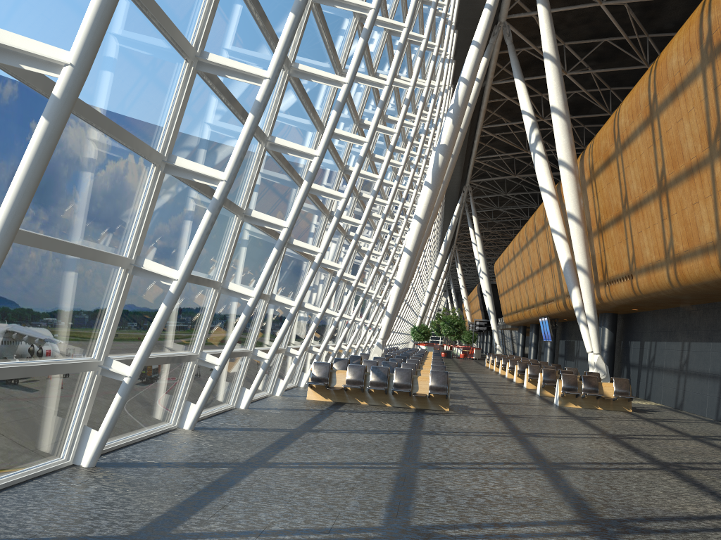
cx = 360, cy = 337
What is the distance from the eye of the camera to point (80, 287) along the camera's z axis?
585 centimetres

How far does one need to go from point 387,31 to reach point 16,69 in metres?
11.8

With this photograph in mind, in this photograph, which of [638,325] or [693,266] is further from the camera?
[638,325]

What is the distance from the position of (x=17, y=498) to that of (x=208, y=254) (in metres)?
4.21

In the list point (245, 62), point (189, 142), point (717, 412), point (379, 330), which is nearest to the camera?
point (189, 142)

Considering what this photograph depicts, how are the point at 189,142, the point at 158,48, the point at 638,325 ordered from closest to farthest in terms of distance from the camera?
the point at 158,48, the point at 189,142, the point at 638,325

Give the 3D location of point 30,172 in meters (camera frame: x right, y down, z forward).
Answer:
(-1.96, -0.98, 3.69)

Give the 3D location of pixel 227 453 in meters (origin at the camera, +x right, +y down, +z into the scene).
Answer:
(-1.64, 1.44, 7.66)

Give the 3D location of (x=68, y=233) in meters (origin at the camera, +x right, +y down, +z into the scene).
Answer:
(-2.54, -0.90, 5.41)

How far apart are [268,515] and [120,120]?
375 cm

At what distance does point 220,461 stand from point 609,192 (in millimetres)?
14837

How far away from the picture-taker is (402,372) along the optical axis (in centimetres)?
1414

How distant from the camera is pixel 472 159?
44.2 metres

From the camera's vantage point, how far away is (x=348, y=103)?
13.1 m

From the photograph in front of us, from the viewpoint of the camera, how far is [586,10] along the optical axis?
1139 inches

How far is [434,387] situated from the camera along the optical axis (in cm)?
1392

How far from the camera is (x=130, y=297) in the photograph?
6819 mm

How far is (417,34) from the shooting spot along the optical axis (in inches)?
561

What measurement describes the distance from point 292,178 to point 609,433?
7650 millimetres

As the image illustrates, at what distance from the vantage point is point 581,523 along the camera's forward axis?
566 centimetres

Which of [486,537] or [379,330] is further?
[379,330]

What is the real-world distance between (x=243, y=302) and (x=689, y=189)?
9.30 meters

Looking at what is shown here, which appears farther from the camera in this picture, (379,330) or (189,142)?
(379,330)
